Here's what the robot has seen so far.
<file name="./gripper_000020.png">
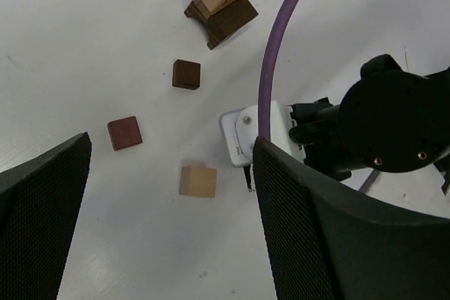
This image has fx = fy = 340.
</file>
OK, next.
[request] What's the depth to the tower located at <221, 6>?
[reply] It's 387 mm away.
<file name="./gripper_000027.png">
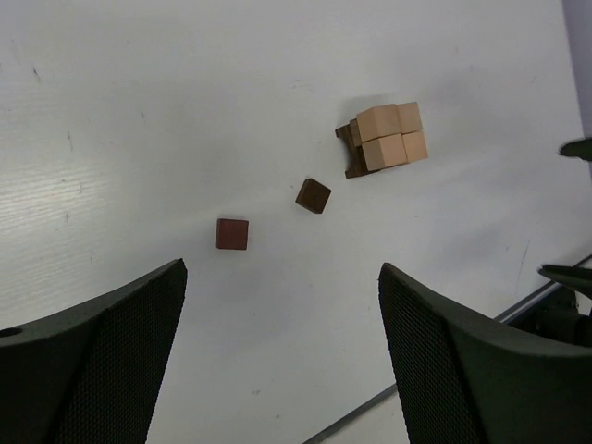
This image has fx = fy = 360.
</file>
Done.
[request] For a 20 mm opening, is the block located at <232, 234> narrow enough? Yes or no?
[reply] No.
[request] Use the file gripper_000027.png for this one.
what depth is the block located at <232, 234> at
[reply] The block located at <232, 234> sits about 356 mm away.
